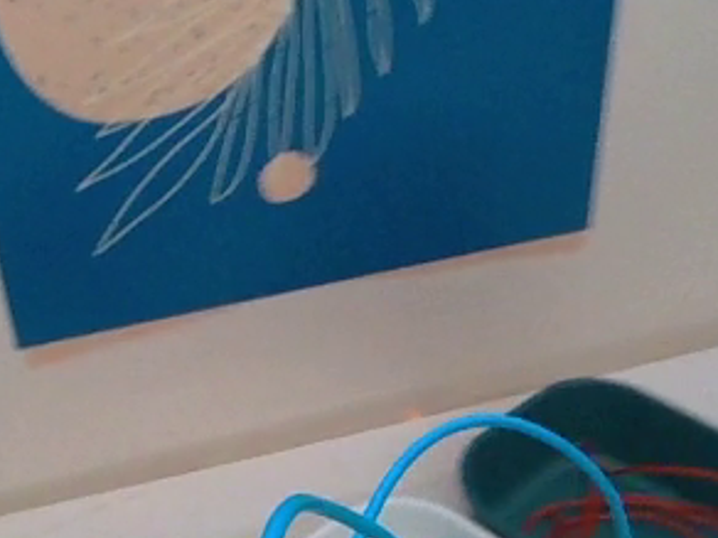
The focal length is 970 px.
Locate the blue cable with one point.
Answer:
(490, 418)

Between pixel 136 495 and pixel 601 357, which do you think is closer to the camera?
pixel 136 495

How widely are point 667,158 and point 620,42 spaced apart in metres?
0.108

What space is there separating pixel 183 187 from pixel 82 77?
96 mm

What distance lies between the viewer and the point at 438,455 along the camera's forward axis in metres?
0.713

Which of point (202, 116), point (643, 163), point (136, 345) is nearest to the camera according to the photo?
point (202, 116)

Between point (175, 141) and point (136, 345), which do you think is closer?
point (175, 141)

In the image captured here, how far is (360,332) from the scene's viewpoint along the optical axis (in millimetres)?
702

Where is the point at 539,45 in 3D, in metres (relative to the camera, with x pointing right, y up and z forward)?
(0.115, 0.144, 0.634)

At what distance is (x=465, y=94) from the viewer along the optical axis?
2.078 feet

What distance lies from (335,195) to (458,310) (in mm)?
148

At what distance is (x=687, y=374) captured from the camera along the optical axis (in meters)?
0.792

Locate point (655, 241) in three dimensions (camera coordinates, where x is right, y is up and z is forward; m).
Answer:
(0.222, 0.021, 0.760)

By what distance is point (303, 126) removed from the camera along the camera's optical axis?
602 mm

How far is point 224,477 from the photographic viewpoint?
69.1cm

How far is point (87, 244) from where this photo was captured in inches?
23.17

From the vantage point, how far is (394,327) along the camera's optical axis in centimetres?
71.2

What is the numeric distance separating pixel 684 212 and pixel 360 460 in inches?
12.05
